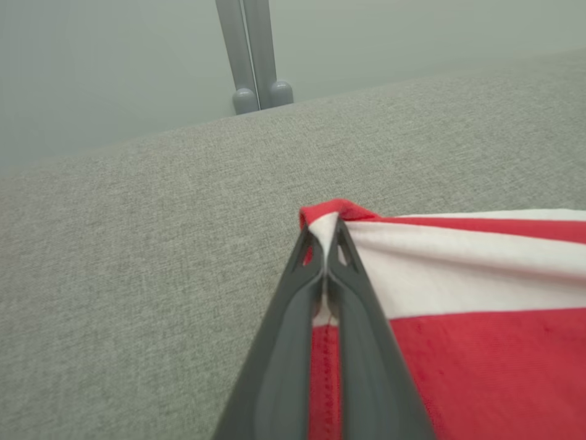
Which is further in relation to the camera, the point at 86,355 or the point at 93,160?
the point at 93,160

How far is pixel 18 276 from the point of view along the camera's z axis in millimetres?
146

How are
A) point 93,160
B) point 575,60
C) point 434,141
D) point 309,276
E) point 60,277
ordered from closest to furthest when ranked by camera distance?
1. point 309,276
2. point 60,277
3. point 434,141
4. point 93,160
5. point 575,60

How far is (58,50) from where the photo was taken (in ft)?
1.309

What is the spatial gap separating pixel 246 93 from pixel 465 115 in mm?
391

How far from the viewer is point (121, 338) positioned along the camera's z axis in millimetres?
121

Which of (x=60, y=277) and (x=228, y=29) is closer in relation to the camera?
(x=60, y=277)

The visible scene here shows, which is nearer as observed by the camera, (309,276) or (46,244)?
(309,276)

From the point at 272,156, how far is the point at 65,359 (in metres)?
0.138

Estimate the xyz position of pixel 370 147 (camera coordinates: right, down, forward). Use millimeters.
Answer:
(49, -46, 187)

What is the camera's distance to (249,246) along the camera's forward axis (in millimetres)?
144

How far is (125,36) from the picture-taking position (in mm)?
409

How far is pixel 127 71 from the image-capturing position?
1.451 ft

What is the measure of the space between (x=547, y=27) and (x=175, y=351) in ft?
2.863

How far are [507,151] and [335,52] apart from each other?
411mm

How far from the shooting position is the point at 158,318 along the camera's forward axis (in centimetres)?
12.5

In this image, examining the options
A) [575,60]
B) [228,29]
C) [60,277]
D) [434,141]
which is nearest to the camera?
[60,277]

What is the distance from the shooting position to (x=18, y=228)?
16.8 cm

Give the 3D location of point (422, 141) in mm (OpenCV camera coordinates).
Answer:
(84, -51, 187)

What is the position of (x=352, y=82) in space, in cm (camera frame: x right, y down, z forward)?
(11.2, -25.9, 55.1)

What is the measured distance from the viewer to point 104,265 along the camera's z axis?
0.478 ft

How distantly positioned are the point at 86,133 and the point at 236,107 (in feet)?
0.782

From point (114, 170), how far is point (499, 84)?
30.1 centimetres
